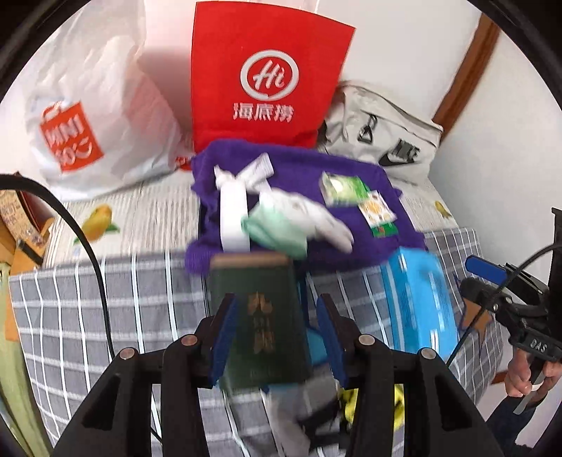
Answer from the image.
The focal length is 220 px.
Operator: Where along the depth axis is pixel (305, 289), counting from the camera? Measure in centimeters. A rough figure will do. Number only.
Robot: 26
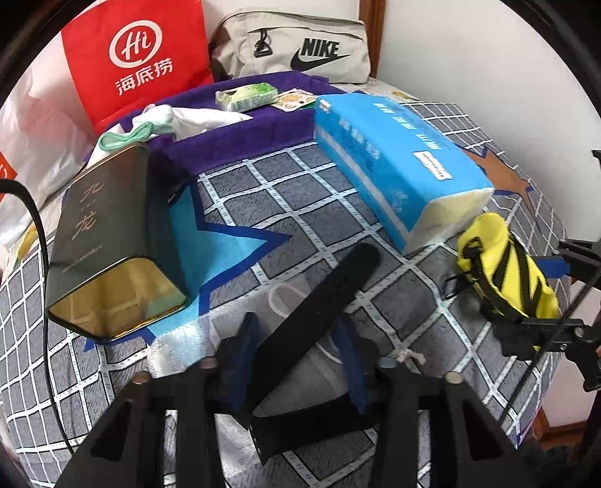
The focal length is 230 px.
Operator: Where along the depth axis is pixel (196, 102), counting from the camera? Measure in centimeters. A rough figure will do. Number only.
Robot: 28
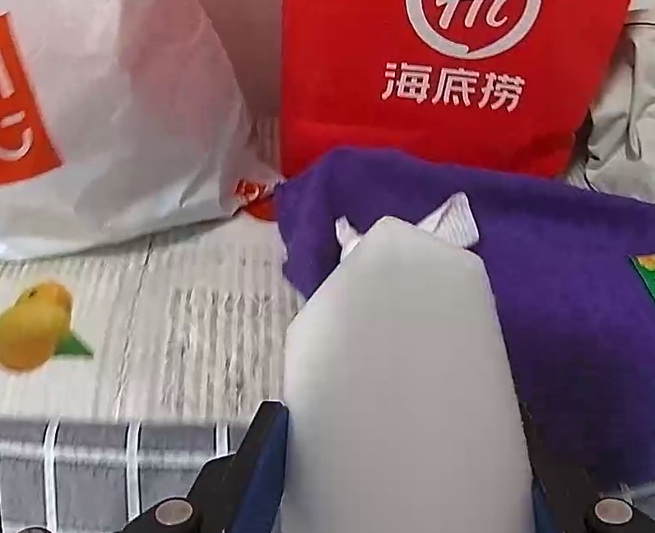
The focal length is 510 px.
Operator: Where along the depth axis is pixel (471, 320), counting from the camera? Measure in centimeters. A rough figure will do. Number only.
Robot: 10
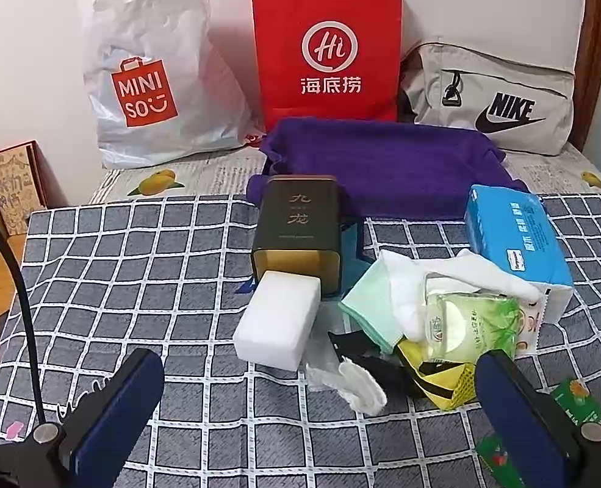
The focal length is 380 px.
Operator: Where along the depth axis is pixel (44, 230), counting from the camera? Measure in centimeters. A rough figure will do. Number only.
Robot: 43
